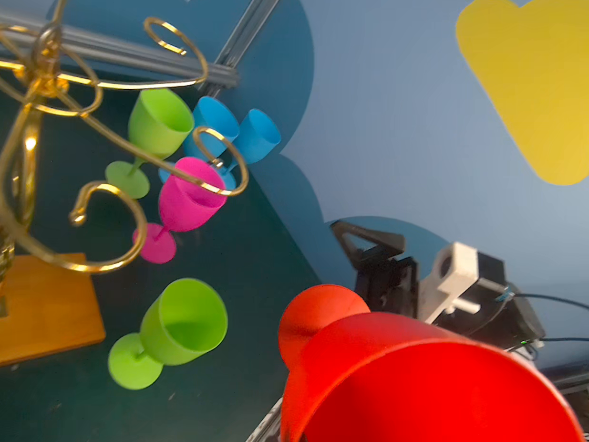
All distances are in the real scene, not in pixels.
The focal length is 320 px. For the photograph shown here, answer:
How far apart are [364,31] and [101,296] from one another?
0.693 meters

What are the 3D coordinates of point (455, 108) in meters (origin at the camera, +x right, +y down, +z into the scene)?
(0.317, -0.199, 0.680)

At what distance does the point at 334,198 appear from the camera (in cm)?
84.5

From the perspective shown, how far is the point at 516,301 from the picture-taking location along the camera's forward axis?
320 millimetres

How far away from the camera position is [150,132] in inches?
18.66

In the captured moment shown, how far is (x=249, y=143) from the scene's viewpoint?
689mm

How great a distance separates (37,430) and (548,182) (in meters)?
0.859

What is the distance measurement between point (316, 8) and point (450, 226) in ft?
1.759

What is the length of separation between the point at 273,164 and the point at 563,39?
24.04 inches

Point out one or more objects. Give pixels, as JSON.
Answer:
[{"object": "red bowl", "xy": [426, 418]}]

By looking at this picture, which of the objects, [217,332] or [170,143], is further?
[170,143]

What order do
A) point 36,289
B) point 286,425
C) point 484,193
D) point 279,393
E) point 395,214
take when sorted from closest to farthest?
point 286,425 → point 36,289 → point 279,393 → point 484,193 → point 395,214

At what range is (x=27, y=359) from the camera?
336 mm

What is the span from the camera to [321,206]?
2.840ft

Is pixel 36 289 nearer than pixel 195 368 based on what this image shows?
Yes

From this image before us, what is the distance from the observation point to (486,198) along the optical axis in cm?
68.1

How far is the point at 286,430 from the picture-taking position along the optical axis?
0.084 meters

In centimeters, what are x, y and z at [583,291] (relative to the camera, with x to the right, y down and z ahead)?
(55.8, 13.1, 63.1)
